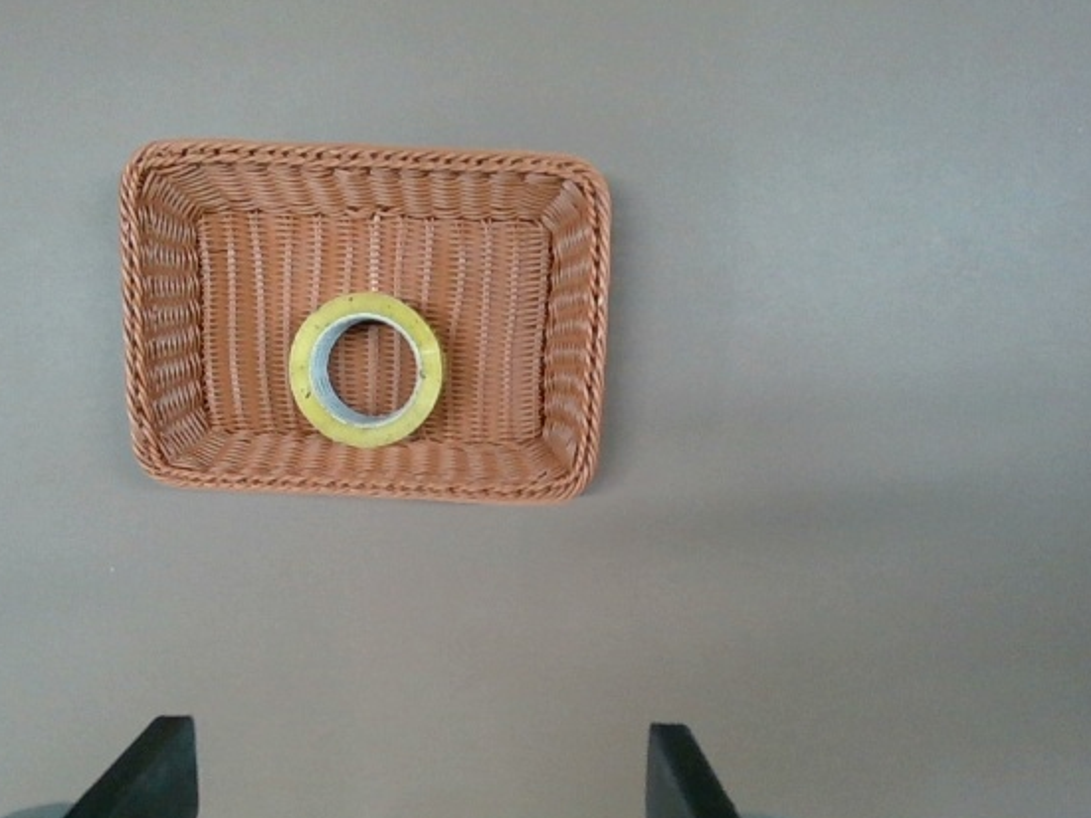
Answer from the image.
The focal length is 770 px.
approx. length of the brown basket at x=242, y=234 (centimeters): 34.2
